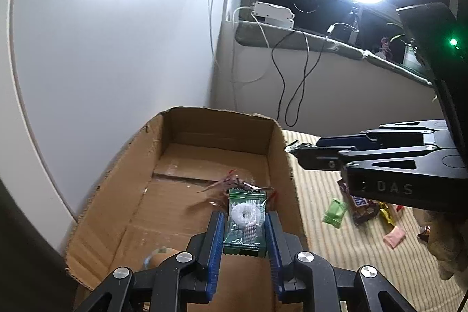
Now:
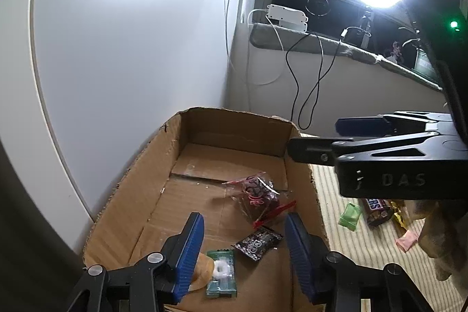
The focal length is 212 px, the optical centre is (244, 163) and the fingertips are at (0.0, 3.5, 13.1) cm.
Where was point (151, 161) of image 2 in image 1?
[132, 162]
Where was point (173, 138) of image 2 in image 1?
[155, 138]
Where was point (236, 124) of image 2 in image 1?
[219, 123]
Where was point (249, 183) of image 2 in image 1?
[229, 182]
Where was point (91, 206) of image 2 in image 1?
[74, 208]
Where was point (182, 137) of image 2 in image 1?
[164, 137]
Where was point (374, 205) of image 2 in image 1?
[359, 202]
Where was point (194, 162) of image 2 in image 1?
[176, 162]
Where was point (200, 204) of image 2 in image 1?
[182, 204]
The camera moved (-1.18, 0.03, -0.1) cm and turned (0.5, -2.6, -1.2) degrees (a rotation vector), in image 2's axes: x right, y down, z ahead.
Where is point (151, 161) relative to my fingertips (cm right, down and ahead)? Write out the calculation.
Match in image 1: (132, 162)
Lens distortion: too large to triangulate
Depth ≈ 21.5 cm
Right of the camera ≈ -10.1 cm
Down from the camera ≈ -0.2 cm
From the fingertips = (right, down, depth) − fingertips = (-10.1, -0.2, 21.5) − (0.0, 3.5, 13.1) = (-10.1, -3.7, 8.4) cm
Between the fingers? no
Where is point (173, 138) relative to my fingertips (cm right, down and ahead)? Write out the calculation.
Match in image 1: (155, 138)
Lens distortion: small
Corrected for the turn = (155, 138) rotated by (-0.5, 2.6, 1.2) degrees = (167, 139)
Shift in x = 167 − 173 = -6 px, too small to triangulate
Depth ≈ 27.1 cm
Right of the camera ≈ -9.5 cm
Down from the camera ≈ -3.4 cm
From the fingertips = (right, down, depth) − fingertips = (-9.5, -3.4, 27.1) − (0.0, 3.5, 13.1) = (-9.5, -6.9, 14.0) cm
Between the fingers? no
